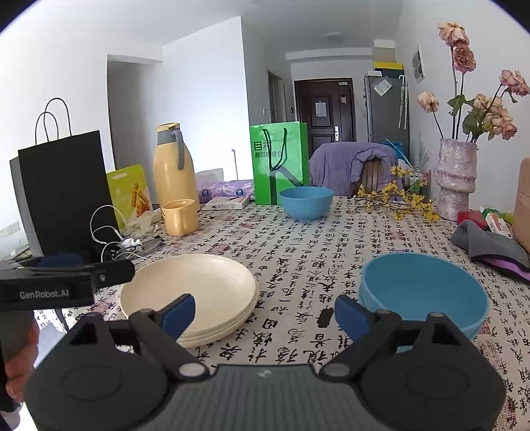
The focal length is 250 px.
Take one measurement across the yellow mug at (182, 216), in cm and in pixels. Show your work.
Actual span ≈ 9.1 cm
Edges: (164, 221), (197, 214)
Span in the image = √((197 - 164)² + (221 - 214)²) = 34 px
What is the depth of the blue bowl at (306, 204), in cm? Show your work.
Actual span ≈ 13.1 cm
Edges: (281, 203), (331, 203)
Span in the image = 331 - 281 = 50 px
Depth = focal length × actual span / span in the image = 250 × 13.1 / 50 = 65.5 cm
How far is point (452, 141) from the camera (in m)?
0.50
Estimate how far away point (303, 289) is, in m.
0.38
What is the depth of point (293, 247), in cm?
52.2
